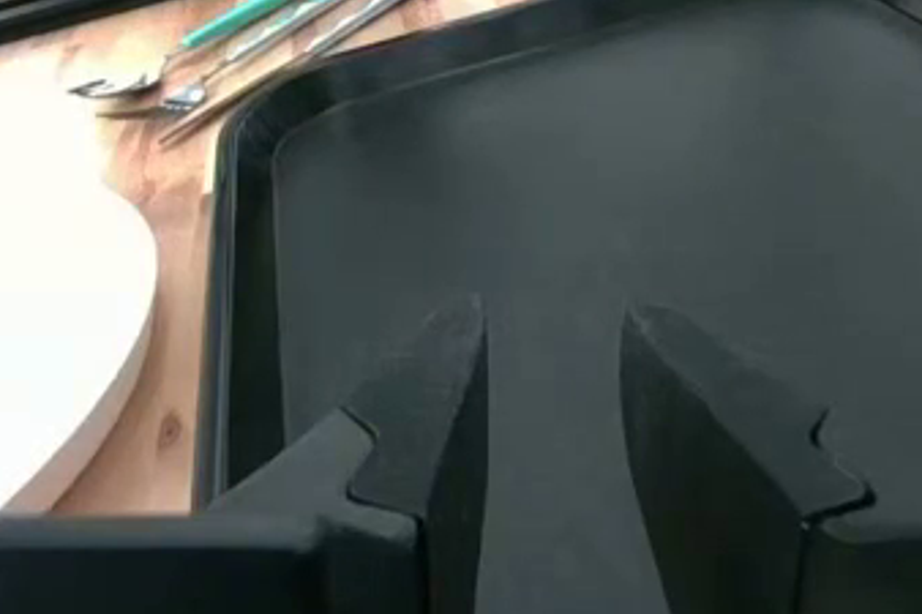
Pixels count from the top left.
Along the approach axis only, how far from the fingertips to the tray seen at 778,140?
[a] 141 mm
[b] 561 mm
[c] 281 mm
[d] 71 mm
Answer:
c
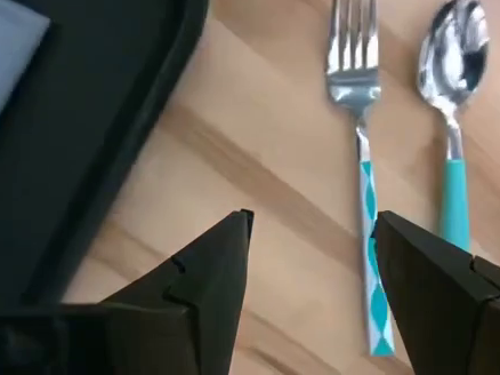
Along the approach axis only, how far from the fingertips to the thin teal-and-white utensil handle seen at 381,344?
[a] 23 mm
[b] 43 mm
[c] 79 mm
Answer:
c
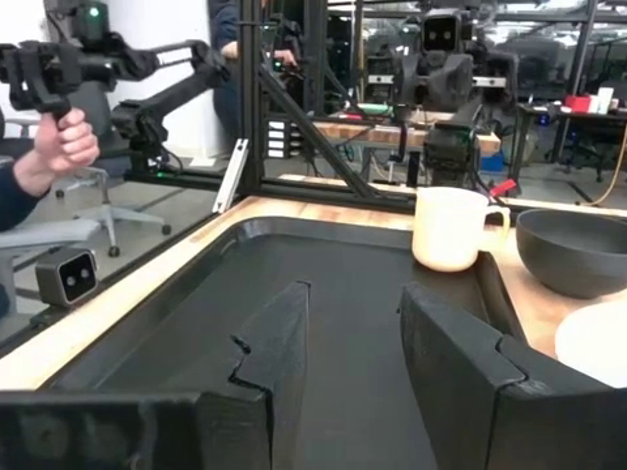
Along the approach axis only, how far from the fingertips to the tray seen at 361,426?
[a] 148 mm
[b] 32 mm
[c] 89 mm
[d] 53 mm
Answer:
a
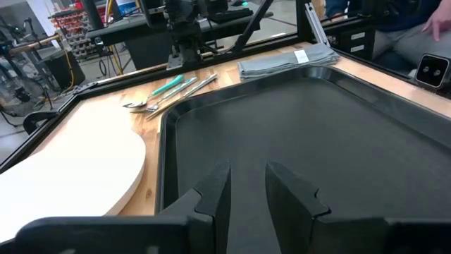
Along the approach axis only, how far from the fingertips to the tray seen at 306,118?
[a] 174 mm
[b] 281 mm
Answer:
b
